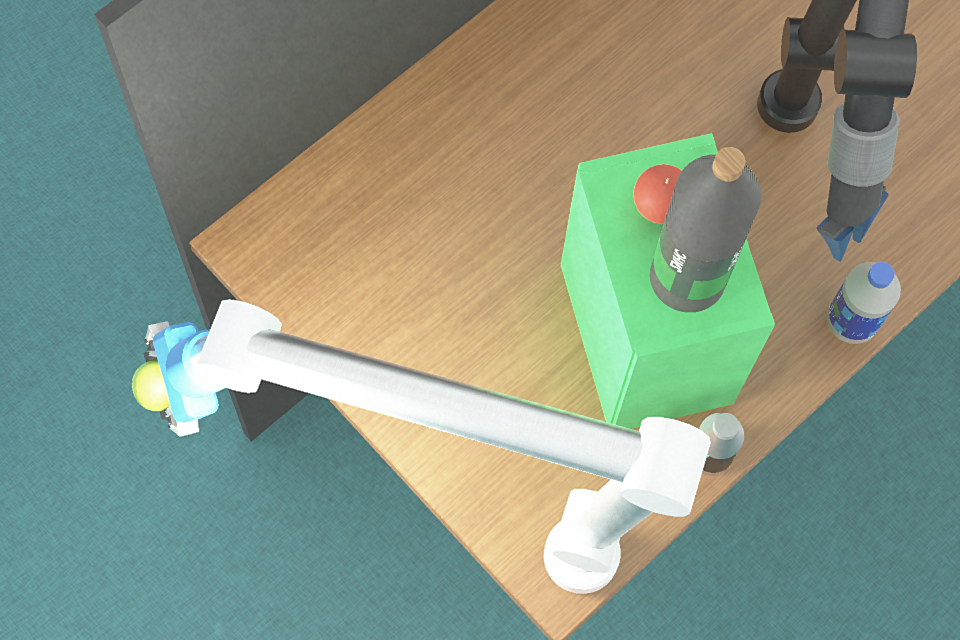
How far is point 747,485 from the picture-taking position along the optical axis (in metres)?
3.237

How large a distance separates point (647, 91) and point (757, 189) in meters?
0.672

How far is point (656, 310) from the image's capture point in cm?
203.3

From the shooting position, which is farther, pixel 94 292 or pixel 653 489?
pixel 94 292

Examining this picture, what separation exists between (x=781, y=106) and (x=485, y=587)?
113.3 cm

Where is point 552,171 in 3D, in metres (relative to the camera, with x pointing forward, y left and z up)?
(2.421, -0.098, 0.200)

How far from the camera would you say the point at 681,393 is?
2203 mm

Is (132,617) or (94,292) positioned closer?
(132,617)

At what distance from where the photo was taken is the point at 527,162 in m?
2.424

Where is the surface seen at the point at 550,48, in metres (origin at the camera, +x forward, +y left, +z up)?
(2.484, -0.097, 0.375)

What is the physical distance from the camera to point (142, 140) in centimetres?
208.4

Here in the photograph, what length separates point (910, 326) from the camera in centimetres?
334.9

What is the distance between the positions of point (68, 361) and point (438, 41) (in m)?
1.166

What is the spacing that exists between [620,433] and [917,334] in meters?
1.705

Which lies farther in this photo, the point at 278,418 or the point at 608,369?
the point at 278,418

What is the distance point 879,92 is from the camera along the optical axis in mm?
1791

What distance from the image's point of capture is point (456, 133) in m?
2.437

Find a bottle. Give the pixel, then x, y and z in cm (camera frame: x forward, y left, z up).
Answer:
[704, 230], at (181.5, -22.7, 9.0)
